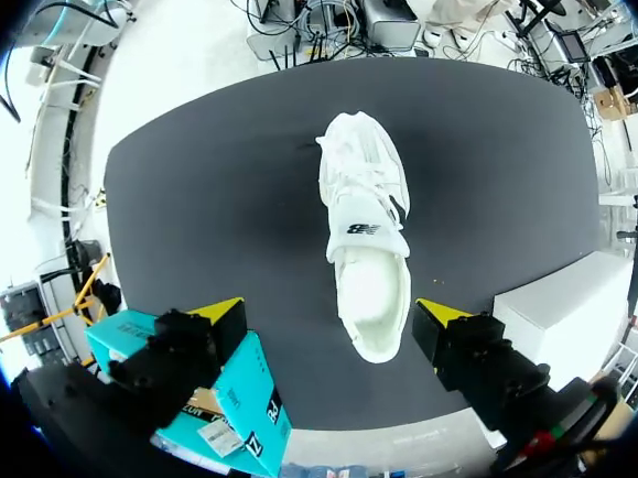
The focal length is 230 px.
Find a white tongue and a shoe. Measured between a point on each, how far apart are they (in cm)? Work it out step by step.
White tongue: pixel (359, 221), depth ≈ 16.8 cm
Shoe: pixel (364, 194), depth ≈ 20.4 cm
Gap across the image ≈ 2.6 cm
Depth gap = 20.4 - 16.8 = 3.6 cm
Total distance = sqrt(gap across the image^2 + depth gap^2) = sqrt(2.6^2 + 3.6^2) = 4.4 cm
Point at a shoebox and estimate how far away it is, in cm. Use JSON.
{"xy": [245, 408], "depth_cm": 22.9}
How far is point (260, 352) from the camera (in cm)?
33.1
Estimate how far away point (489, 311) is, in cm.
30.4
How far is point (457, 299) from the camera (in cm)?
30.8
